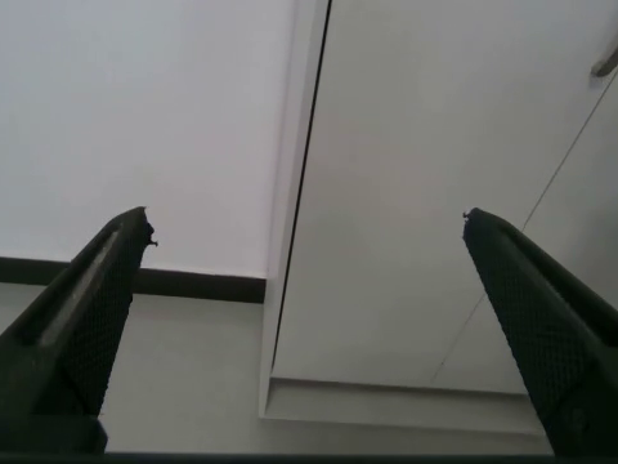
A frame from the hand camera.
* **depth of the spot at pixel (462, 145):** 35 cm
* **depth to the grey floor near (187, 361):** 66 cm
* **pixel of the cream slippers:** no cream slippers in this image
